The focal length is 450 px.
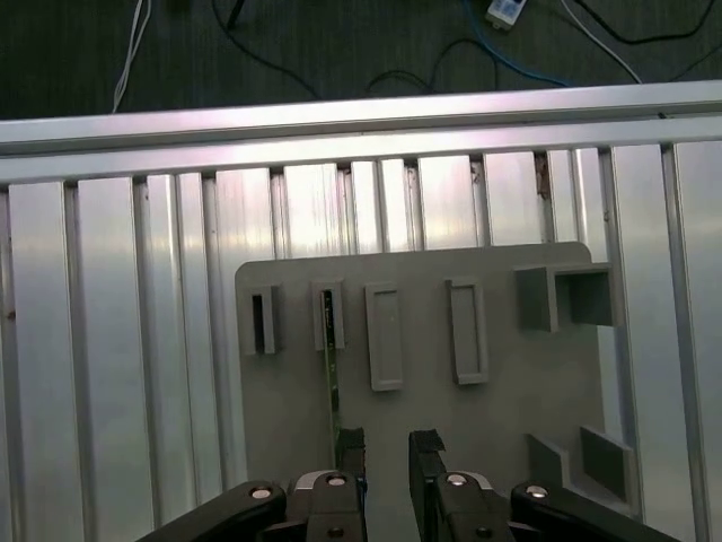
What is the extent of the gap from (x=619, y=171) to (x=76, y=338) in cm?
33.9

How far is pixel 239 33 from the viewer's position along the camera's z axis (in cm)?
110.6

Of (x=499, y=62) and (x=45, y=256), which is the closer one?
(x=45, y=256)

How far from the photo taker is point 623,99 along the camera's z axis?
0.27m

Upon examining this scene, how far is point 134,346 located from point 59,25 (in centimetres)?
123.8

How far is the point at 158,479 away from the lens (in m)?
0.26

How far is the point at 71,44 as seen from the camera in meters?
1.10

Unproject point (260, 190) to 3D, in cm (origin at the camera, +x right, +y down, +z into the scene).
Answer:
(-5.8, -5.1, 26.3)

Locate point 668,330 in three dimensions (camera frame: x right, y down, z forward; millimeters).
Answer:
(188, 32, 268)

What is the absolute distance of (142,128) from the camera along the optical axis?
0.850 feet

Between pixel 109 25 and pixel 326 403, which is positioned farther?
pixel 109 25

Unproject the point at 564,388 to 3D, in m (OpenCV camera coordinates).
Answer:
(0.119, 0.064, 0.257)

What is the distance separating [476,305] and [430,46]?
1069 millimetres

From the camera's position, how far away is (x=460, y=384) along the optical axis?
25.4 cm

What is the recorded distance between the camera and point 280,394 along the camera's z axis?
0.25m

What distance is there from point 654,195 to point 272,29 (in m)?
1.09

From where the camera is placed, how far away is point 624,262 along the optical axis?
0.27 m

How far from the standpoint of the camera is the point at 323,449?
250 mm

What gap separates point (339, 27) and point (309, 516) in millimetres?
1224

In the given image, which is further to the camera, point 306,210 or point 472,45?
point 472,45

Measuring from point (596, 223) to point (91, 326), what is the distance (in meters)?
0.30
